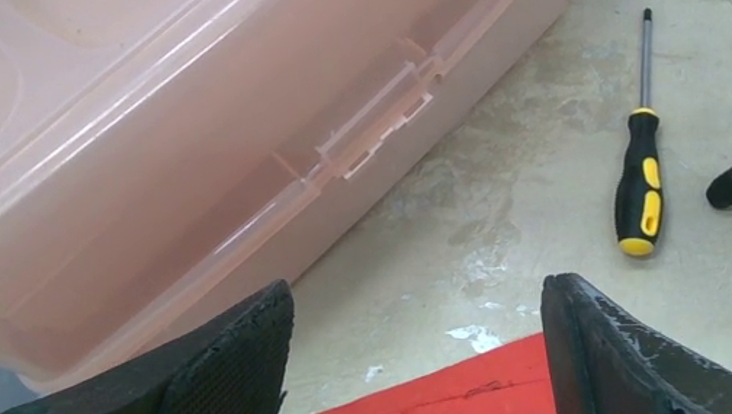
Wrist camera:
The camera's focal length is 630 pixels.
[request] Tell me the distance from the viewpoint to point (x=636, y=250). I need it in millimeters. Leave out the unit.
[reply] 364
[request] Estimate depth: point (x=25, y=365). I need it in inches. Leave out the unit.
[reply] 12.4
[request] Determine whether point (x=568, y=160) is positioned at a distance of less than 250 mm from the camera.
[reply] no
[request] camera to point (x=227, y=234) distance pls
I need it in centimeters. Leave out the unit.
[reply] 33.1
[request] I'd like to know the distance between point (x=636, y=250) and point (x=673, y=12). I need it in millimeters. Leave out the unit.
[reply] 203
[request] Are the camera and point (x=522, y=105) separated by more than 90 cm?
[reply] no
